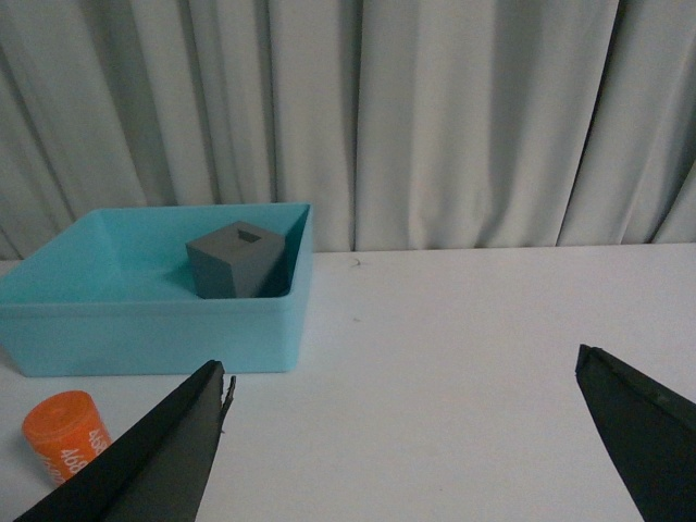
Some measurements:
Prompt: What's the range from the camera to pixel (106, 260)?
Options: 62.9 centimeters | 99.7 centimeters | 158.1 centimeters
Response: 62.9 centimeters

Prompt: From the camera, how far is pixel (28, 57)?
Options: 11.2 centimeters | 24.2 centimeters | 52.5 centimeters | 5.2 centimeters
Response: 52.5 centimeters

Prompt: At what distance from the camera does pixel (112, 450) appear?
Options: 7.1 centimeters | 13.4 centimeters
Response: 7.1 centimeters

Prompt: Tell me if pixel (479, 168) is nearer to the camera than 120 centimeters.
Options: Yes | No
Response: Yes

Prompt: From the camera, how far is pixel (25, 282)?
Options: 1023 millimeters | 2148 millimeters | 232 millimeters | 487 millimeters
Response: 487 millimeters

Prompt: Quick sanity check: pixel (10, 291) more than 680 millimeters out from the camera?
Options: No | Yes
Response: No

